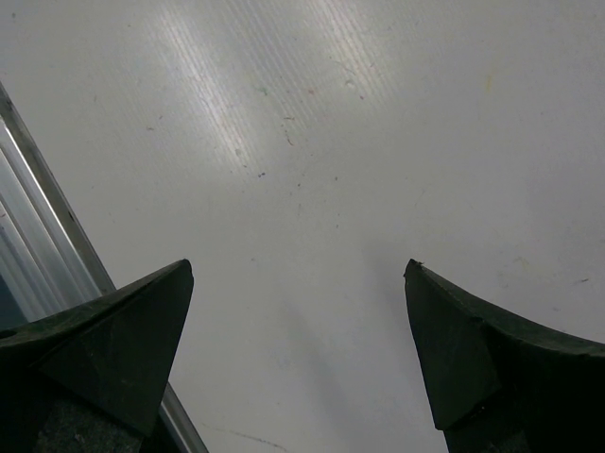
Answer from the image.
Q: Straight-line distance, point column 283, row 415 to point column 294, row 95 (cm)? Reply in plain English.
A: ~28.9cm
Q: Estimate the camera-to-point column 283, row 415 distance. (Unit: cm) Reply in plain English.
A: 34.7cm, roughly.
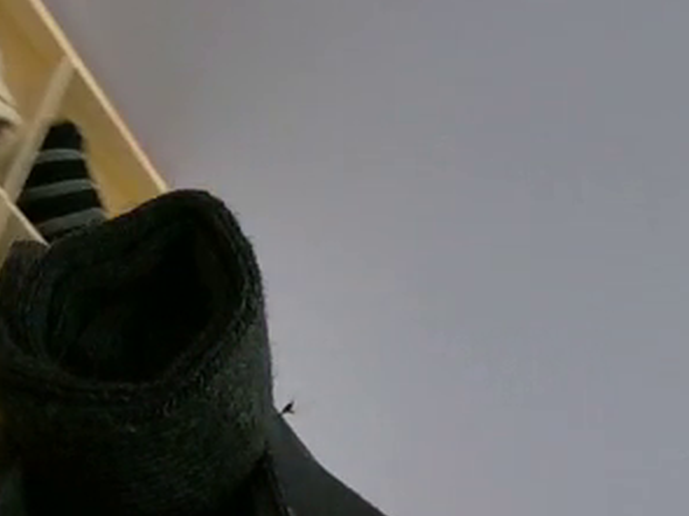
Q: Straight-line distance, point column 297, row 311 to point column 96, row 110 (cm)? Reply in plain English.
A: ~20.1cm
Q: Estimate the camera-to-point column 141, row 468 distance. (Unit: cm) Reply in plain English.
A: 10.0cm, roughly.
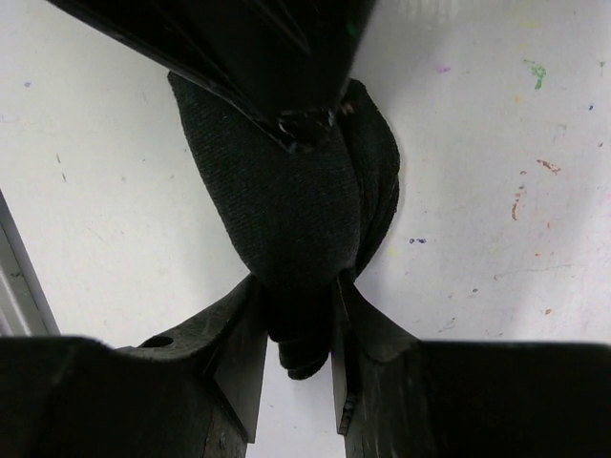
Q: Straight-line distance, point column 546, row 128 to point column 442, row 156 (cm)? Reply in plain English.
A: ~3.5cm
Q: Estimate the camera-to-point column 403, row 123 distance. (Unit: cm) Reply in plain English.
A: 13.1cm, roughly.
